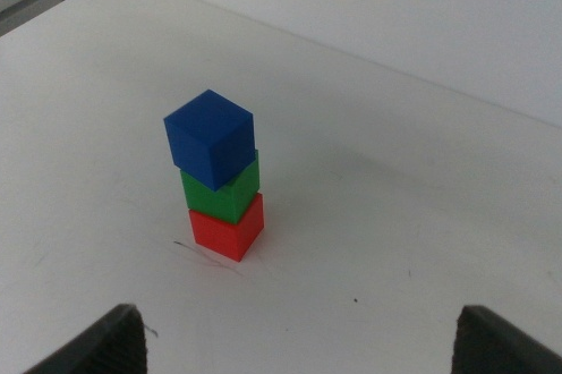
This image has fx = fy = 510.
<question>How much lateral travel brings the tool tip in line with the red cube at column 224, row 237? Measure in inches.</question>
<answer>left 2.1in</answer>
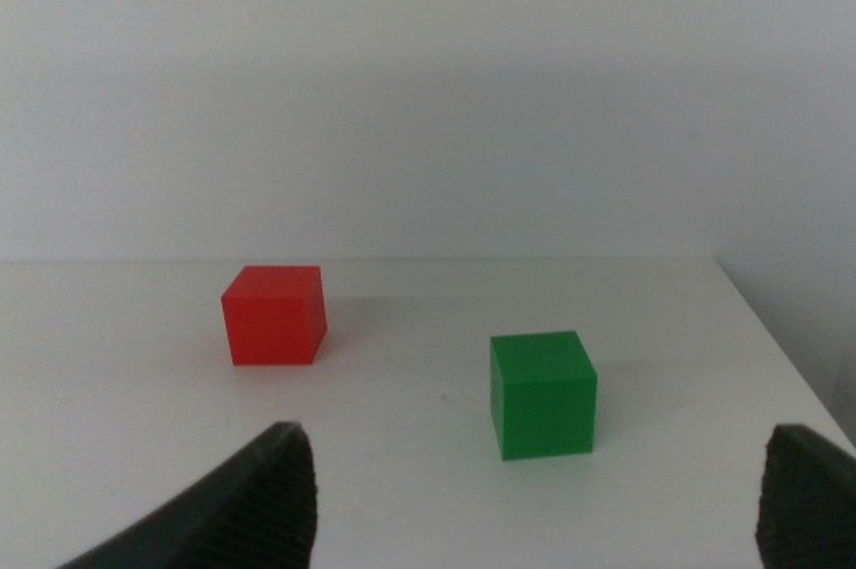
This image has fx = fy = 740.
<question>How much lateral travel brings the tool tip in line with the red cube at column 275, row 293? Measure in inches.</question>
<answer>left 6.1in</answer>
